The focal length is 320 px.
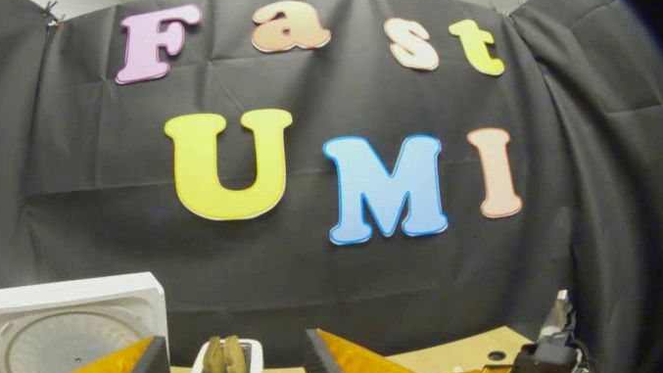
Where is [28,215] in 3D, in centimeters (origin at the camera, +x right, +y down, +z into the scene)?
(-79.3, 8.1, 54.2)

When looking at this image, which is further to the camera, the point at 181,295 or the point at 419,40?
the point at 419,40

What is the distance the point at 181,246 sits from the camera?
0.671 metres

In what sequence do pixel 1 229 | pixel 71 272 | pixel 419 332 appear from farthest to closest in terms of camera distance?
1. pixel 419 332
2. pixel 71 272
3. pixel 1 229

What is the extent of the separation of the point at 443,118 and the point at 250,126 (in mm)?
533

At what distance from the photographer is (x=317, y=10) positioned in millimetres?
796

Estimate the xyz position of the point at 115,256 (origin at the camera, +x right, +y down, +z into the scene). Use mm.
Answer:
(-529, 203, 624)

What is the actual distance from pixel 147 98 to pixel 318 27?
0.525 metres

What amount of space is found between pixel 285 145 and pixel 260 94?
6.40 inches

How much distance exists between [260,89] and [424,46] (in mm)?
537

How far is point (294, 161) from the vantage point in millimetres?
748

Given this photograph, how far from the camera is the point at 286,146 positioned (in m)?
0.746

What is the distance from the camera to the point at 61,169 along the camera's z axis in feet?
1.941

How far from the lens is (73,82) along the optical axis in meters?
0.619

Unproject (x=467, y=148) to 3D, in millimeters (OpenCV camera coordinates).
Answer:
(401, -124, 841)

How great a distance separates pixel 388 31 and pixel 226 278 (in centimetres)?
90.2

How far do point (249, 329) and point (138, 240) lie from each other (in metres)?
0.388

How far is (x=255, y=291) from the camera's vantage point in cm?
71.3

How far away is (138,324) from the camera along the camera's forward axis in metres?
0.250

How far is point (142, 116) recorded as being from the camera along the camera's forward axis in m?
0.664

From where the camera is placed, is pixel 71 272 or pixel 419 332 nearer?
pixel 71 272

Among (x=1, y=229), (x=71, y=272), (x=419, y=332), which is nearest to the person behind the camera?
(x=1, y=229)

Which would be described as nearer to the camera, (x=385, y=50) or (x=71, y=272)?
(x=71, y=272)
